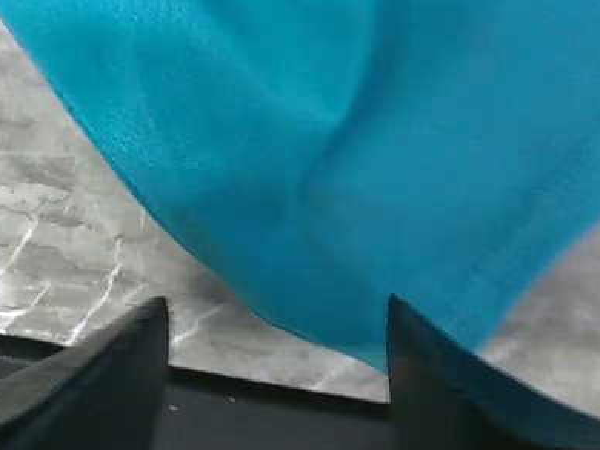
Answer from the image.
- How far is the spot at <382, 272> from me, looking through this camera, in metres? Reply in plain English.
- 0.161 m, roughly.
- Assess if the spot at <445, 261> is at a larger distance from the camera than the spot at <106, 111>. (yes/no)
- Yes
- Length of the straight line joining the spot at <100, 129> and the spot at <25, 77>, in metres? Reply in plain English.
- Just about 0.019 m.
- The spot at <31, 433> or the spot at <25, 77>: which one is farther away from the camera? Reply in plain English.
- The spot at <25, 77> lies farther out.
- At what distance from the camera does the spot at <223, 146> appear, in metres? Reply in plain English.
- The depth is 0.136 m.
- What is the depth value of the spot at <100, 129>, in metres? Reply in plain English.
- Maybe 0.134 m.
